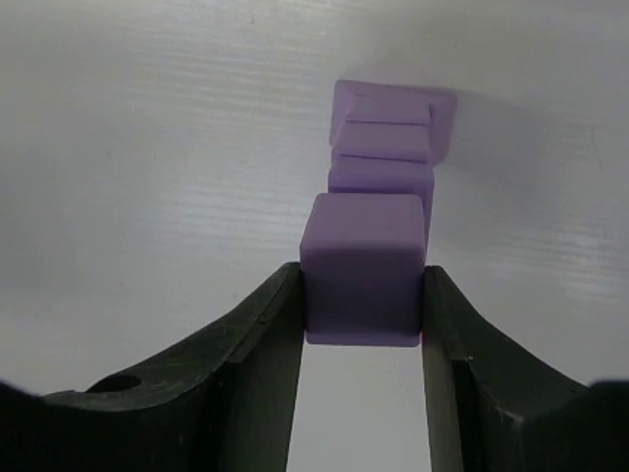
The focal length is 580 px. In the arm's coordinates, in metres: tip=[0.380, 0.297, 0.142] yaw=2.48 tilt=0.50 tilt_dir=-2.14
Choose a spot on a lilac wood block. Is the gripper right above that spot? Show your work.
Lilac wood block: at (396, 141)
Spot straight below the gripper: (362, 278)
Error right in the picture ≈ 0.007 m
Error up in the picture ≈ 0.023 m
Picture right, in the arm's axes = (cos(yaw), sin(yaw)) = (cos(2.48), sin(2.48)) = (-0.789, 0.614)
Picture up, in the arm's axes = (-sin(yaw), cos(yaw)) = (-0.614, -0.789)
Move = error right × picture right + error up × picture up = 0.007 × (-0.789, 0.614) + 0.023 × (-0.614, -0.789) = (-0.020, -0.014) m
Goal = tip + move = (0.380, 0.297) + (-0.020, -0.014) = (0.360, 0.283) m
Distance to move = √((-0.020)² + (-0.014)²) = 0.024 m
Lined up (within 0.02 m)? 0.024 ≥ 0.02, so no
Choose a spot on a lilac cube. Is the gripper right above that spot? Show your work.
Lilac cube: at (350, 174)
Spot straight below the gripper: (362, 278)
Error right in the picture ≈ -0.005 m
Error up in the picture ≈ 0.019 m
Picture right, in the arm's axes = (cos(yaw), sin(yaw)) = (cos(2.48), sin(2.48)) = (-0.789, 0.614)
Picture up, in the arm's axes = (-sin(yaw), cos(yaw)) = (-0.614, -0.789)
Move = error right × picture right + error up × picture up = -0.005 × (-0.789, 0.614) + 0.019 × (-0.614, -0.789) = (-0.008, -0.018) m
Goal = tip + move = (0.380, 0.297) + (-0.008, -0.018) = (0.372, 0.279) m
Distance to move = √((-0.008)² + (-0.018)²) = 0.01970 m
Lined up (within 0.02 m)? 0.01970 < 0.02, so yes
